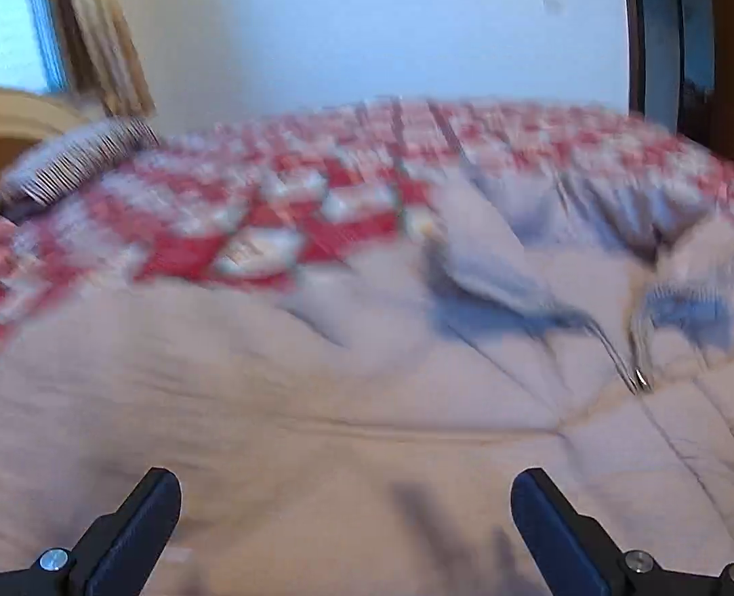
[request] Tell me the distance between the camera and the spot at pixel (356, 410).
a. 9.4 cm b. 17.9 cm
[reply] b. 17.9 cm
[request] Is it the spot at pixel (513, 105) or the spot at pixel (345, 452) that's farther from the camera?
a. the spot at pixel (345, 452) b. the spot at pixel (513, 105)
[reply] b. the spot at pixel (513, 105)
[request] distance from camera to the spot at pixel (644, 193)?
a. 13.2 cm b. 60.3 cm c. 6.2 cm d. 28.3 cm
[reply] d. 28.3 cm
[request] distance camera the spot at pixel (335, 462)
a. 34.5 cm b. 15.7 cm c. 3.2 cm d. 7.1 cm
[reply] b. 15.7 cm
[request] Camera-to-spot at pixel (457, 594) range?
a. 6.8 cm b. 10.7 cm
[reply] b. 10.7 cm
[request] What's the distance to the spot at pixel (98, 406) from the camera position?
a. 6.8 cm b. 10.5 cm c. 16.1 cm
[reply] c. 16.1 cm
